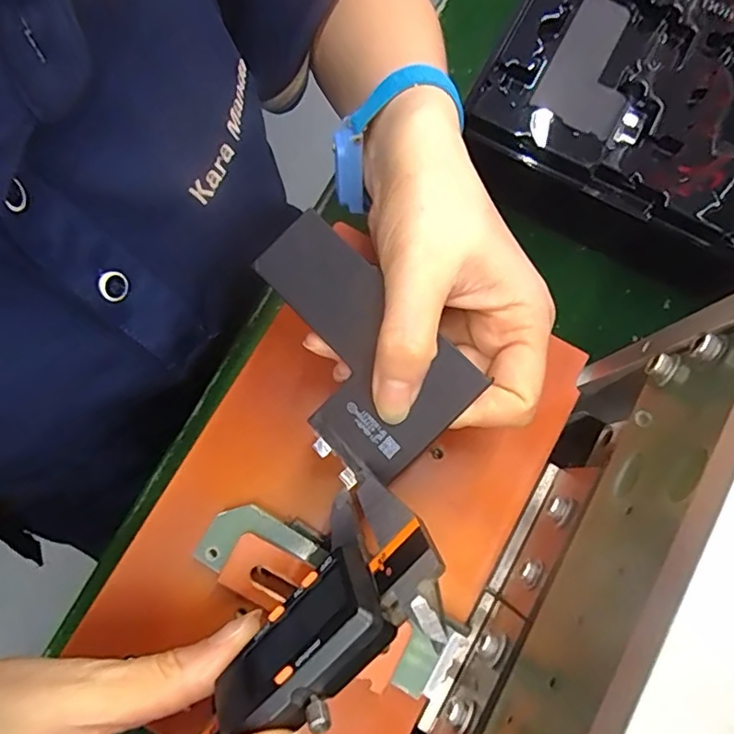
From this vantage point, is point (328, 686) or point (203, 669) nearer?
point (328, 686)

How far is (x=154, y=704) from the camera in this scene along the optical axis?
169 millimetres

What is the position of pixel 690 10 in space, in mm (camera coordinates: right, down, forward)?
(203, -224, 356)

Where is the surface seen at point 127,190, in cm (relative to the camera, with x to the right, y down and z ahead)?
(-9.0, -6.7, 21.3)

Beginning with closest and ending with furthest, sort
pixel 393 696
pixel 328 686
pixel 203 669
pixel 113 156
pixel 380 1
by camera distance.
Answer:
pixel 328 686 < pixel 203 669 < pixel 113 156 < pixel 393 696 < pixel 380 1

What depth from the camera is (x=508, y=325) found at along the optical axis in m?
0.21

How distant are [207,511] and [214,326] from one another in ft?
0.28

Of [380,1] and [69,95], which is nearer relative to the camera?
[69,95]

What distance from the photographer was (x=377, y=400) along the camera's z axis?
0.20 m

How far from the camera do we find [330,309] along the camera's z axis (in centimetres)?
21.3

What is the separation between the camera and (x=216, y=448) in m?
0.26

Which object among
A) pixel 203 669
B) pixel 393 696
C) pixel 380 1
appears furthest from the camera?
pixel 380 1

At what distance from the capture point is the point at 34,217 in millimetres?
192

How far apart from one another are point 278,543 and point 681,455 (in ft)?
0.51

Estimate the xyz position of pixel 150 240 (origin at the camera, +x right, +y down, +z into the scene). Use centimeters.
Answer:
(-8.7, -5.1, 22.8)

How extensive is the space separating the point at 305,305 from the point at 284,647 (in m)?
0.12

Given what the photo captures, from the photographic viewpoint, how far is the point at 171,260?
23.8 cm

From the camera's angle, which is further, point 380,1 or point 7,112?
point 380,1

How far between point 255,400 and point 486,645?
138mm

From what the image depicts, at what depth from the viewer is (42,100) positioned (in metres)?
0.17

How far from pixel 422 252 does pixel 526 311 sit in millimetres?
45

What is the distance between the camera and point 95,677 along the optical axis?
174mm

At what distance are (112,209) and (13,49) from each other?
6.0 centimetres
